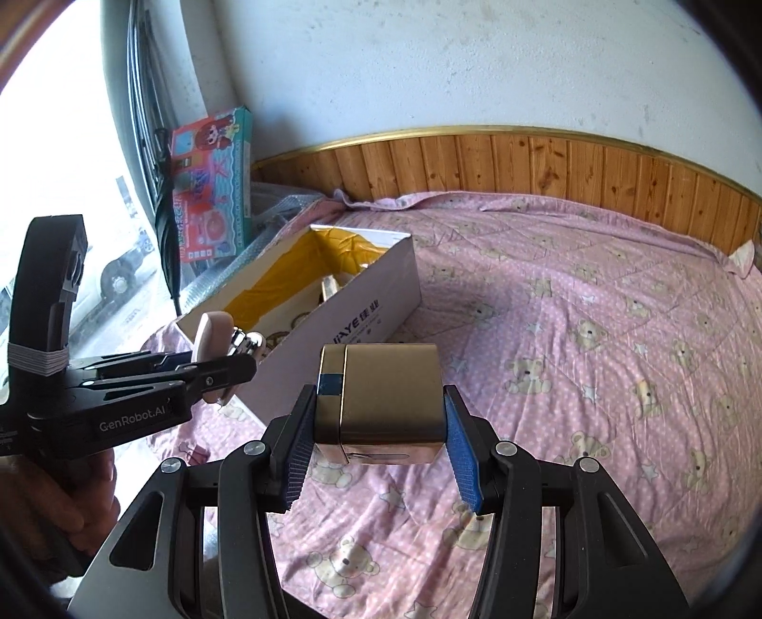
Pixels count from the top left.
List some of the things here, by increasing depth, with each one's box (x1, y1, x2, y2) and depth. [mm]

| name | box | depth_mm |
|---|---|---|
| white cardboard box | [178, 225, 421, 424] | 370 |
| colorful toy box | [171, 107, 252, 263] | 714 |

